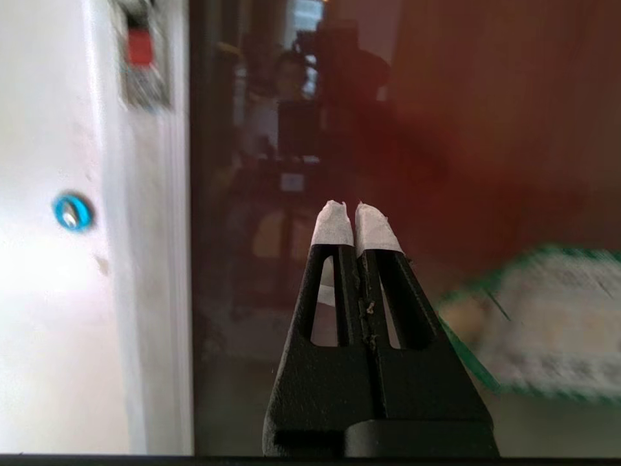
How far away does the spot at (95,331) sit from the point where this was shot? Round it.
=> Approximately 59 cm.
Estimate the camera's range to the spot at (41,364). Round it.
=> Approximately 63 cm.
Give me the depth of the spot at (106,234). Round it.
=> Approximately 54 cm.
